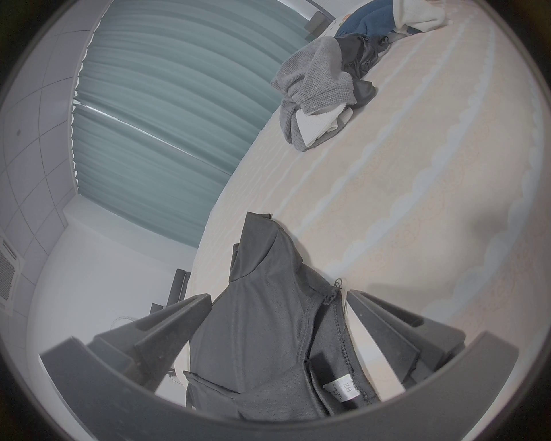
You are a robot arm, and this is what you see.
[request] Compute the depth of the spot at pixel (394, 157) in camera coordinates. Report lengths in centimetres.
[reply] 11.7 centimetres.
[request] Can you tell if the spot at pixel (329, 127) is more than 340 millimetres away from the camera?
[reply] No.
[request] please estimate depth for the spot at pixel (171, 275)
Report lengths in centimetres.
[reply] 200.4 centimetres.
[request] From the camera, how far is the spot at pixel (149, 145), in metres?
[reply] 1.161 metres.
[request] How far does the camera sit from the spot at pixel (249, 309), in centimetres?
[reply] 21.5 centimetres.
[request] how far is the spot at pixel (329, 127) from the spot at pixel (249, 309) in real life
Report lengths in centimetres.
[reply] 31.7 centimetres.
